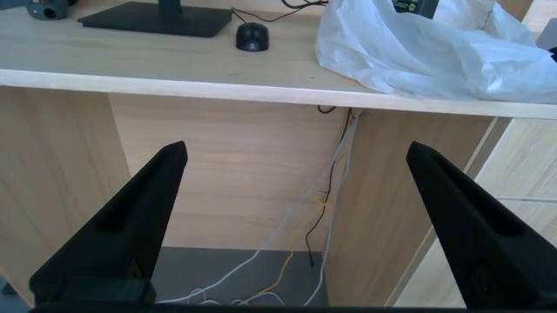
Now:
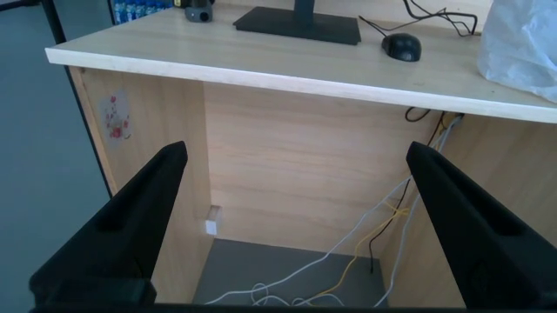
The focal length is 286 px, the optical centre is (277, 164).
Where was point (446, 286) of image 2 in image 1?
[361, 275]
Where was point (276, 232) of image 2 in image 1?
[213, 234]
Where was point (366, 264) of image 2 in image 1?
[306, 258]
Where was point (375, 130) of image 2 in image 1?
[290, 124]
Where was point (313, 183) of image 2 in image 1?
[239, 181]
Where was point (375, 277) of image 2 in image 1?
[315, 271]
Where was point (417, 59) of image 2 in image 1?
[265, 48]
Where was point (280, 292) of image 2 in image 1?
[217, 295]
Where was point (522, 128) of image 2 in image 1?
[403, 113]
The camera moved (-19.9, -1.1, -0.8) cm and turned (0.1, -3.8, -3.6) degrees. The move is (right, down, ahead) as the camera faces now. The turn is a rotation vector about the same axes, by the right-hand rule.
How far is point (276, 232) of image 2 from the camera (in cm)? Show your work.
Match in image 1: (213, 234)
Lens distortion: small
Corrected for the turn = (213, 234) rotated by (-0.1, 3.8, 3.6) degrees = (228, 230)
Disparity in x = 228 - 276 = -48 px
Pixels from centre = 228 - 277 = -49 px
Depth = (focal length * move right - pixels from centre * move ahead) / disparity = (286 * (-19.9) - (-49) * (-0.8)) / (-48) = (-5691.4 - 39.2) / (-48) = -5730.6 / (-48) = 119.4 cm
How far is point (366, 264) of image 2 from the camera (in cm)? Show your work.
Match in image 1: (306, 258)
Lens distortion: small
Corrected for the turn = (306, 258) rotated by (-0.1, 3.8, 3.6) degrees = (319, 262)
Disparity in x = 319 - 366 = -47 px
Pixels from centre = 319 - 277 = 42 px
Depth = (focal length * move right - pixels from centre * move ahead) / disparity = (286 * (-19.9) - 42 * (-0.8)) / (-47) = (-5691.4 - (-33.6)) / (-47) = -5657.8 / (-47) = 120.4 cm
